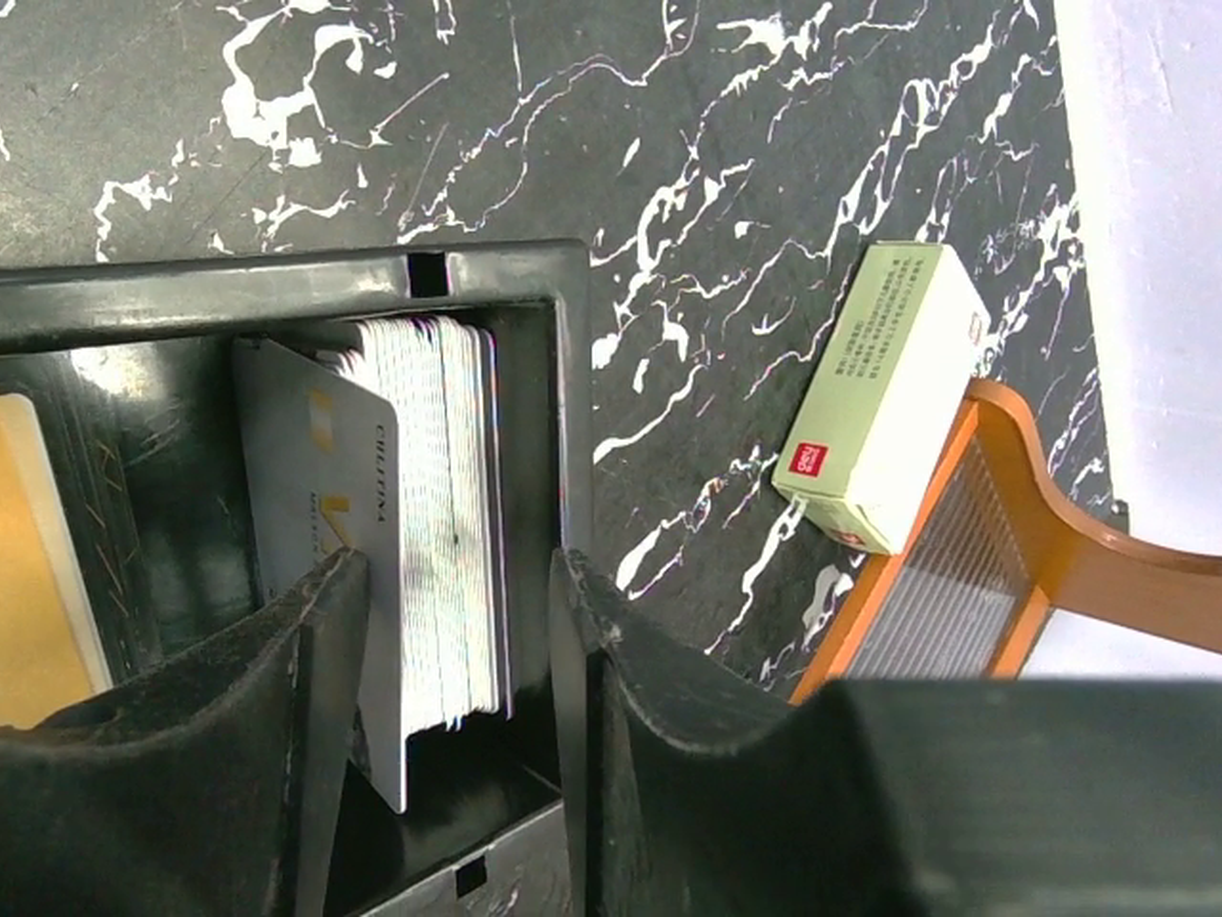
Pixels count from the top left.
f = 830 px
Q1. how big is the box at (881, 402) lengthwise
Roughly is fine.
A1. around 12cm

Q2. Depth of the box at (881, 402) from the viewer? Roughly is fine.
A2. around 31cm

